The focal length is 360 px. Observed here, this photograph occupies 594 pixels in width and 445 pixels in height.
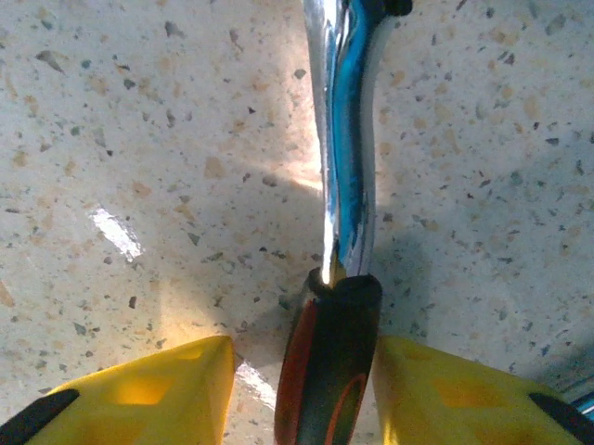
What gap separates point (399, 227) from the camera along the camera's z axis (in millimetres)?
84

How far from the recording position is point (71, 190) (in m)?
0.080

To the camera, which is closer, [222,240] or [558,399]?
[558,399]

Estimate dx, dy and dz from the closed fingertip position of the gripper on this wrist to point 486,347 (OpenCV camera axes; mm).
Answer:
(48, -1, 1)

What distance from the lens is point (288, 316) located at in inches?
3.54

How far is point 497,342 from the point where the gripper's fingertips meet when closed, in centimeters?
5.1

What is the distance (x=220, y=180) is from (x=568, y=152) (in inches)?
3.07

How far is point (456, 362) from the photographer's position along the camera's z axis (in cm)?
7.3

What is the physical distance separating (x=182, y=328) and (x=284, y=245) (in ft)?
0.111

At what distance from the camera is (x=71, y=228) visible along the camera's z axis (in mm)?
83

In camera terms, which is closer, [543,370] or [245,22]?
[245,22]

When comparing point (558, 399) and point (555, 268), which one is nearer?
point (558, 399)

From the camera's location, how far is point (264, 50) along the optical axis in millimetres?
73

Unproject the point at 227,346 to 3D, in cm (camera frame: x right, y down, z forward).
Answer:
(-1.6, 3.0, 8.6)

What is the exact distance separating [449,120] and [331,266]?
0.133ft

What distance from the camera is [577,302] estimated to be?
0.090 meters

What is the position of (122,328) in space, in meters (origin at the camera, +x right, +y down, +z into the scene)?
(-0.044, 0.027, 0.090)

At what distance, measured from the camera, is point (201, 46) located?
2.86 inches

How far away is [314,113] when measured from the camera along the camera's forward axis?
0.077m

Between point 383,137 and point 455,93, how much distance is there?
17 mm

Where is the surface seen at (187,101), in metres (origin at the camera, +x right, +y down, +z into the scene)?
(-0.023, -0.025, 0.076)

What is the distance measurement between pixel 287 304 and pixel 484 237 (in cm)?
5.0

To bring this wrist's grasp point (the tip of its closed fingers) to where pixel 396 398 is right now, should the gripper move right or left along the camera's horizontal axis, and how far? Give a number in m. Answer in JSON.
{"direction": "right", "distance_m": 0.018}

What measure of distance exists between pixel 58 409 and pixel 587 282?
11.6 cm
